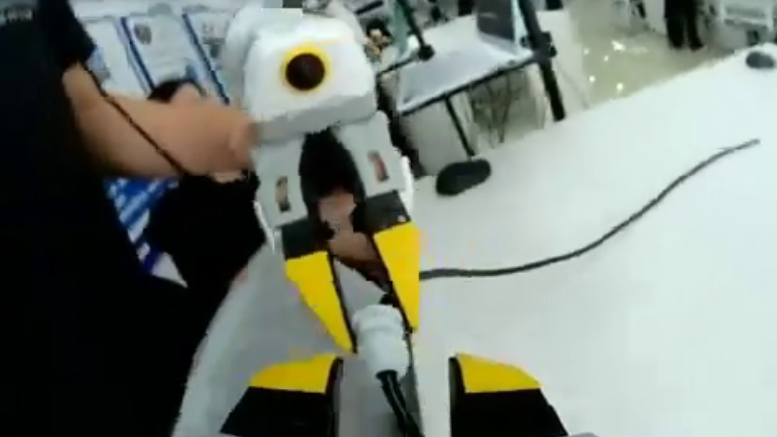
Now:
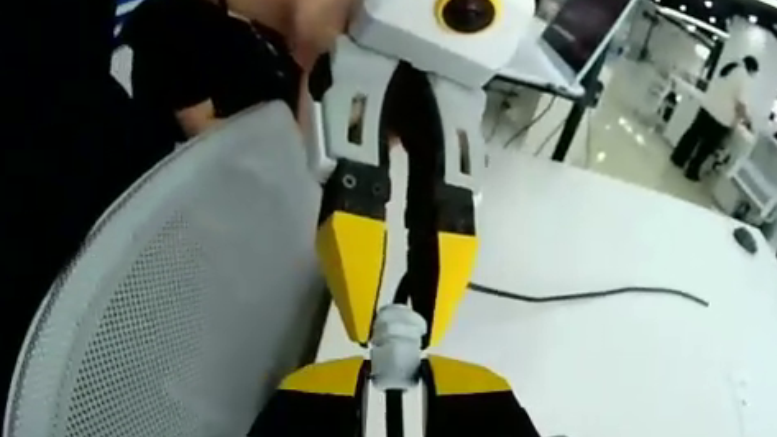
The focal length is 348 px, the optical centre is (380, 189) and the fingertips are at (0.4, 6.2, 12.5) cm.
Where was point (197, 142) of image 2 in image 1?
[230, 293]
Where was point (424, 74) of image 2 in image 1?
[328, 131]
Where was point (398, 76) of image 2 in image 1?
[307, 146]
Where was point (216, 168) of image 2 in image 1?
[255, 309]
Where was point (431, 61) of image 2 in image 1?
[318, 120]
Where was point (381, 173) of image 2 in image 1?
[311, 219]
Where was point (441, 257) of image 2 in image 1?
[382, 254]
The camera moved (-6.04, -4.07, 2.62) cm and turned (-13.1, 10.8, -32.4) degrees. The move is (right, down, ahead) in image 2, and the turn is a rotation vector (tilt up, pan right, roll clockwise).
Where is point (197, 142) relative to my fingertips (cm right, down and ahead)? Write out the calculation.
In image 1: (230, 293)
Lens distortion: large, but it mostly cancels out here
Corrected for the turn = (230, 293) rotated by (13.1, -10.8, 32.4) degrees = (136, 97)
Parallax in x = 136 - 197 = -61 px
Pixels from centre = 136 - 380 = -244 px
Depth = (focal length * move right - pixels from centre * move ahead) / parallax = (348 * (-6.04) - (-244) * 2.62) / (-61) = (-2101.92 - (-639.28)) / (-61) = -1462.64 / (-61) = 24.0 cm
Right of the camera ≈ -14.1 cm
Down from the camera ≈ -3.6 cm
Offset = (right, down, depth) - fingertips = (-14.1, -3.6, 24.0) - (0.4, 6.2, 12.5) = (-14.5, -9.8, 11.5) cm
Between the fingers? no
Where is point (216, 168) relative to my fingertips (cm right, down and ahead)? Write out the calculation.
In image 1: (255, 309)
Lens distortion: large, but it mostly cancels out here
Corrected for the turn = (255, 309) rotated by (13.1, -10.8, 32.4) degrees = (155, 127)
Parallax in x = 155 - 216 = -61 px
Pixels from centre = 155 - 380 = -225 px
Depth = (focal length * move right - pixels from centre * move ahead) / parallax = (348 * (-6.04) - (-225) * 2.62) / (-61) = (-2101.92 - (-589.5)) / (-61) = -1512.42 / (-61) = 24.8 cm
Right of the camera ≈ -12.8 cm
Down from the camera ≈ -1.6 cm
Offset = (right, down, depth) - fingertips = (-12.8, -1.6, 24.8) - (0.4, 6.2, 12.5) = (-13.2, -7.8, 12.3) cm
Between the fingers? no
